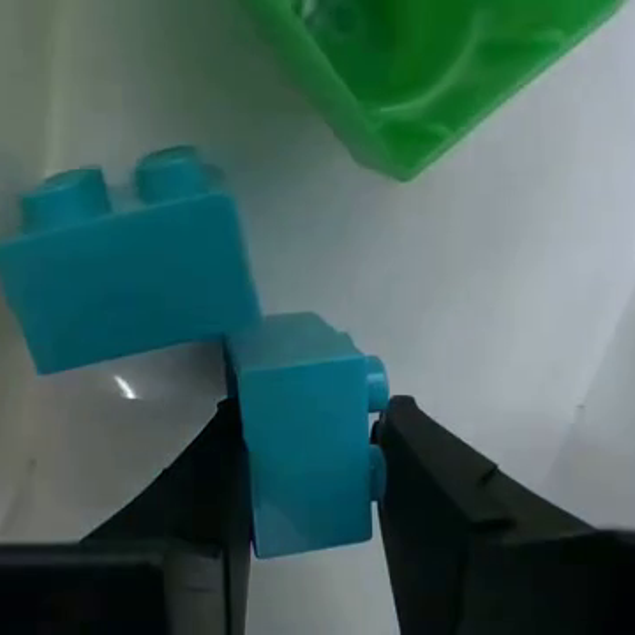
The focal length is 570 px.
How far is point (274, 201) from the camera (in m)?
0.108
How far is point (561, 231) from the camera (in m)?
0.115
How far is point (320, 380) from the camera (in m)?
0.083
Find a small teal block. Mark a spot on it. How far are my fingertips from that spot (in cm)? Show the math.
Where the fingertips would meet: pixel (306, 422), depth: about 11.0 cm
Small teal block: pixel (300, 433), depth: about 8.4 cm
Ahead = object depth - fingertip depth = 8.4 - 11.0 = -2.6 cm
Right of the fingertips: about -0.3 cm
Down from the fingertips: about -0.3 cm
Total distance = sqrt(ahead^2 + right^2 + down^2) = sqrt((-2.6)^2 + (-0.3)^2 + (-0.3)^2) = 2.6 cm
